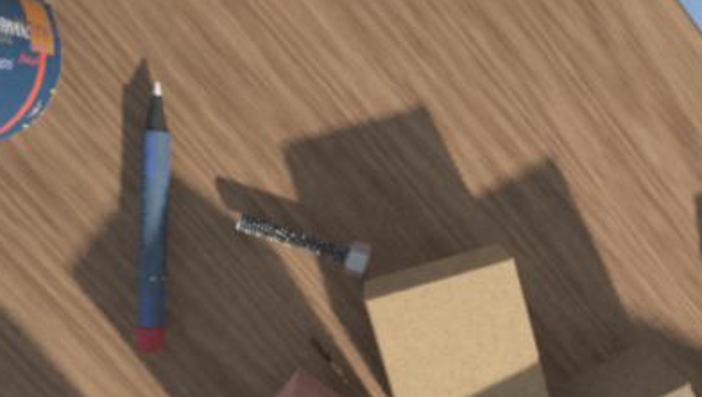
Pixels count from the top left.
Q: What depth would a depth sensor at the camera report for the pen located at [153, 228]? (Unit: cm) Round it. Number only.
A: 31
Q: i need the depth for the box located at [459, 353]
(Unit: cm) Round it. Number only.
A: 29
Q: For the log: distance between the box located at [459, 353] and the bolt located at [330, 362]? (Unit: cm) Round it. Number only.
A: 6
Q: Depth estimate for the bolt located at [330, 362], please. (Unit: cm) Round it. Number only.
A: 32
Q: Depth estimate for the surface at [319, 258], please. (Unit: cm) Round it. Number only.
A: 32
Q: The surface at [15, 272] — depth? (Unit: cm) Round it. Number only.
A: 32
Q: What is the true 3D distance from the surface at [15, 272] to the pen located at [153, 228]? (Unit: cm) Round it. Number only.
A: 6
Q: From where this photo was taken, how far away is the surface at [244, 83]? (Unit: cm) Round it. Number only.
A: 31
